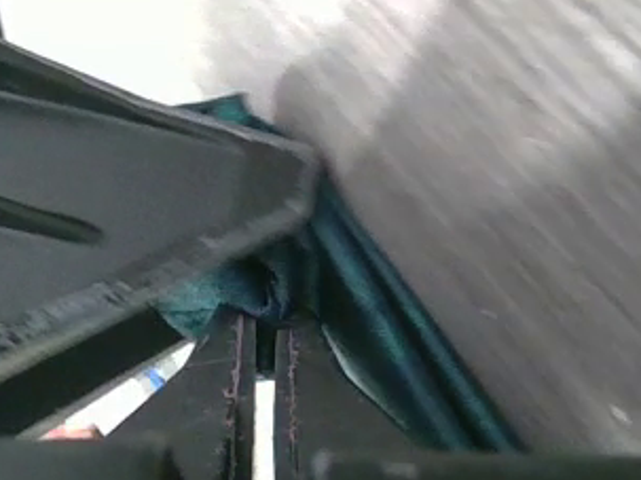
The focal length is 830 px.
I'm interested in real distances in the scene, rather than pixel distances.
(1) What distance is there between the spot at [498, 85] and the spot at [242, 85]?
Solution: ~68 mm.
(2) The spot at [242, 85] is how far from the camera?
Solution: ~151 mm.
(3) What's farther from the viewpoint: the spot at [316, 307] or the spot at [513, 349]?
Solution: The spot at [316, 307].
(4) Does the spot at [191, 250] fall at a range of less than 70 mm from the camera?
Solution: No.
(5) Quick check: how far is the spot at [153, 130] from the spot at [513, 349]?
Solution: ~64 mm.
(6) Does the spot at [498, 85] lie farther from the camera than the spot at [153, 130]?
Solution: No.
